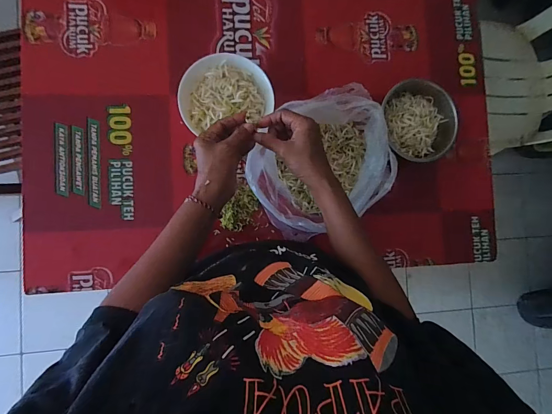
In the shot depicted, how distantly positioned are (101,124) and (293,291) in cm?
41.9

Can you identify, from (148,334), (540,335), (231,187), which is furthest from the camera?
(540,335)

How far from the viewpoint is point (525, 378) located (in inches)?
58.70

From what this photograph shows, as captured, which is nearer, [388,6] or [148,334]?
[148,334]

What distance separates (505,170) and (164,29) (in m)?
1.51

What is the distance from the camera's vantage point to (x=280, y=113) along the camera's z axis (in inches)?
15.83

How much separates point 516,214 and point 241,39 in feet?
5.26

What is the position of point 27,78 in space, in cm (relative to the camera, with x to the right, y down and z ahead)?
(-38.7, -20.0, 48.6)

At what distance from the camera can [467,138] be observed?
59.6 centimetres

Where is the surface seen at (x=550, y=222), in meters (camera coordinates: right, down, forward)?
(1.215, 0.071, 1.384)

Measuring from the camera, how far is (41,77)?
0.48m

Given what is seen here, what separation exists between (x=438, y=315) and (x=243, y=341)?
58.22 inches

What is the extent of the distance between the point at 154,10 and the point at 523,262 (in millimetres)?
1668

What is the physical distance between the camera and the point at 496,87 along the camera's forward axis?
1161 mm

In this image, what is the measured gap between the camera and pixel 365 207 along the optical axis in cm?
50.7

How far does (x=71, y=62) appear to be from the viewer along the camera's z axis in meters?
0.50

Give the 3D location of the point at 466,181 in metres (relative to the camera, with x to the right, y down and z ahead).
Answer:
(0.361, -0.048, 0.594)

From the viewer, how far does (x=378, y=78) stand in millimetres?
583

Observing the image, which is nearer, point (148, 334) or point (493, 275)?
point (148, 334)

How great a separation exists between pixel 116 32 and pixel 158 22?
7.0cm

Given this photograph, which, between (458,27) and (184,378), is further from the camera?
(458,27)

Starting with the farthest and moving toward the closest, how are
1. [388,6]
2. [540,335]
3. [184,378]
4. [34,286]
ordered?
[540,335]
[388,6]
[34,286]
[184,378]

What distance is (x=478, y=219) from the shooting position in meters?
0.58
